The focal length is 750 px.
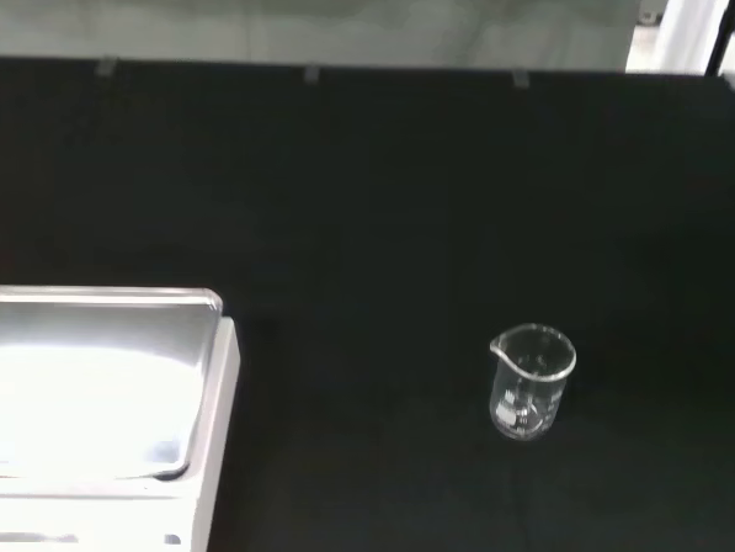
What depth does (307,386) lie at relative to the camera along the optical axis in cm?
61.5

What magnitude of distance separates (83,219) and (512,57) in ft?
1.979

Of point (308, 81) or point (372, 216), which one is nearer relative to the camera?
point (372, 216)

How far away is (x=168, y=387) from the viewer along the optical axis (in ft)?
1.683

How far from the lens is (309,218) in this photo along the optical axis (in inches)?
30.47

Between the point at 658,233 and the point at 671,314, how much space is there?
0.385 ft

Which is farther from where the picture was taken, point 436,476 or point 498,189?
point 498,189

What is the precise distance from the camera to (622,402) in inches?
23.99

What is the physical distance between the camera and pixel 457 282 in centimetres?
70.8

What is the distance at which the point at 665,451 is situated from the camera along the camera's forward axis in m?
0.576

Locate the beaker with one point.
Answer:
[532,382]

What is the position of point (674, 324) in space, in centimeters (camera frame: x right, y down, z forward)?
(27.4, 4.4, 67.4)

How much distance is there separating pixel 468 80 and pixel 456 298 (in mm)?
410

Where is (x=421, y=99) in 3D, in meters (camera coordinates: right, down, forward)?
(0.068, -0.223, 0.952)

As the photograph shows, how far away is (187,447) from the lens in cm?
47.9

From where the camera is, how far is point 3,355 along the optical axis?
0.530 m

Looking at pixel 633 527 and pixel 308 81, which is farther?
pixel 308 81

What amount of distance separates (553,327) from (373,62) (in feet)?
1.709
